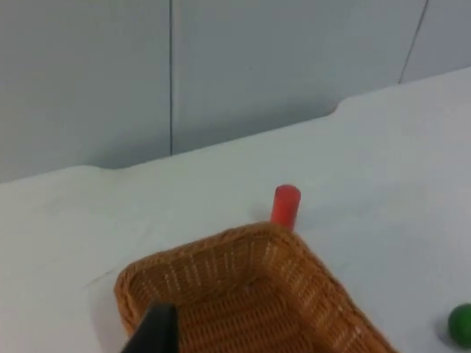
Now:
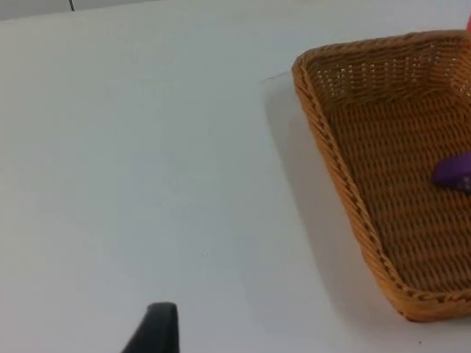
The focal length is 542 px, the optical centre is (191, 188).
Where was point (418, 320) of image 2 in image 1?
out of view
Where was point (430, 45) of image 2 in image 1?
[244, 241]
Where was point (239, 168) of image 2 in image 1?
out of view
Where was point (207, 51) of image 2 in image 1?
[22, 255]
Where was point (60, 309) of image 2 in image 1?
out of view
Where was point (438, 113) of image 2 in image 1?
[263, 304]
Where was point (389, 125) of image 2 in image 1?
[221, 326]
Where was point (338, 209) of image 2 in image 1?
out of view
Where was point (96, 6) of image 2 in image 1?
out of view
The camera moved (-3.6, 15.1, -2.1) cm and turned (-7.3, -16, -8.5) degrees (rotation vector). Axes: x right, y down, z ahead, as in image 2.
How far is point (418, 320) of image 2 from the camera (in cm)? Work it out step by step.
Match in image 1: out of view, so can't triangulate
Depth by eye ≈ 42.3 cm
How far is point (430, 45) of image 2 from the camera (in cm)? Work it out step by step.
Match in image 1: (244, 241)
Lens distortion: small
With the camera's turn undone = (244, 241) rotated by (7.3, 16, 8.5) degrees = (400, 192)
Parallax in y = 192 − 45 = 147 px
Pixels from centre = 192 − 188 = 4 px
Depth = (focal length × move down − pixels from centre × move ahead) / parallax = (542 × 15.1 − 4 × (-2.1)) / 147 = (8184.2 − (-8.4)) / 147 = 8192.6 / 147 = 55.7 cm
